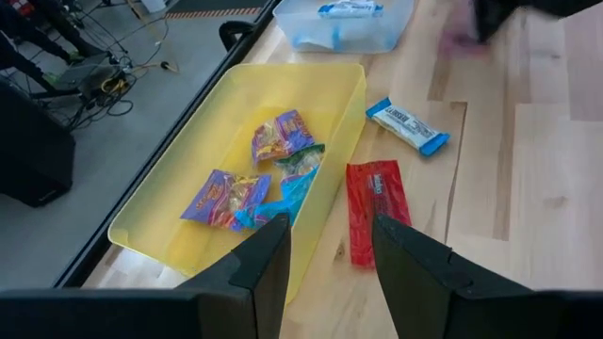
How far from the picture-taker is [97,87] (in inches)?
102.82

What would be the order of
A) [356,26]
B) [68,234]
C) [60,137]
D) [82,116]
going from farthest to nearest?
[82,116] → [60,137] → [68,234] → [356,26]

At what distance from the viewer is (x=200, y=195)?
34.8 centimetres

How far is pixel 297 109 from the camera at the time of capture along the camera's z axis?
1.317ft

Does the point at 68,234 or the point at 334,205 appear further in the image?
the point at 68,234

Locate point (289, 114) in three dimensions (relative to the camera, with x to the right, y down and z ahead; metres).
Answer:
(-0.018, -0.073, 0.382)

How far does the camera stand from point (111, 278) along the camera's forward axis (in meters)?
0.34

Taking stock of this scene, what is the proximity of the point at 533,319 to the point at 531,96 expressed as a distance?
34.8cm

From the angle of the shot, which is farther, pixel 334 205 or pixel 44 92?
pixel 44 92

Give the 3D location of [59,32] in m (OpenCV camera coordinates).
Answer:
(-2.334, -1.337, 2.885)

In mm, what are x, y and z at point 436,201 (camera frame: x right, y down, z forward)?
(119, 26, 274)

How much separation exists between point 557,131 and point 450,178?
0.10 meters

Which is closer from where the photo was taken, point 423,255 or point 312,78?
point 423,255

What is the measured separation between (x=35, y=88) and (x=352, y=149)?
3.46 meters

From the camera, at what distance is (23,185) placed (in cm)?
179.1

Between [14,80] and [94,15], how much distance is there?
1.67 m

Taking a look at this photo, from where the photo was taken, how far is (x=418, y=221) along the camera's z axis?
10.55 inches

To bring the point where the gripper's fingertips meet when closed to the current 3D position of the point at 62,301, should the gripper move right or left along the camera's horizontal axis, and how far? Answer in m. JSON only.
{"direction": "left", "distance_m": 0.038}

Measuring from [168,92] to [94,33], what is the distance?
1.90 m

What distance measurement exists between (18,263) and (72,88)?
160.8cm

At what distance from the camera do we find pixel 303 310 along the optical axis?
0.833 feet

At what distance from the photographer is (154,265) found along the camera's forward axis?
0.33 m

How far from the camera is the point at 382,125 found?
339 mm

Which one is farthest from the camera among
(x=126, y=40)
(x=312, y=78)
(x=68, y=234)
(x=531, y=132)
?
(x=126, y=40)

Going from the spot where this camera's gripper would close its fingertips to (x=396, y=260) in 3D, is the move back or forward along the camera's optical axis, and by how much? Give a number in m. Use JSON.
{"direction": "back", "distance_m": 0.026}

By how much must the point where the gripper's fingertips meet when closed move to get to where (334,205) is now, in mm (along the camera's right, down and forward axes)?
(19, 14, 194)

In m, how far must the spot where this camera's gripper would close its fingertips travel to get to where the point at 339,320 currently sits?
0.17
